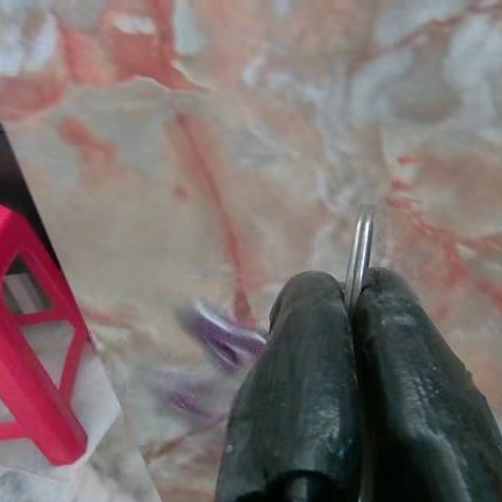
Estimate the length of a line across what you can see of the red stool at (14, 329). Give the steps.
Real size ≈ 43.2 cm
Endpoints: (14, 213), (14, 437)
Apparent size = 437 - 213 = 224 px
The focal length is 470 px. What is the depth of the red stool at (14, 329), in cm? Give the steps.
Depth = focal length × real size / apparent size = 470 × 43.2 / 224 = 90.6 cm
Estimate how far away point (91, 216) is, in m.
0.373
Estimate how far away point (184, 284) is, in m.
0.429
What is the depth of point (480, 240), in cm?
48.9
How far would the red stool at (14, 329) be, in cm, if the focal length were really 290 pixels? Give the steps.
Depth = focal length × real size / apparent size = 290 × 43.2 / 224 = 55.9 cm
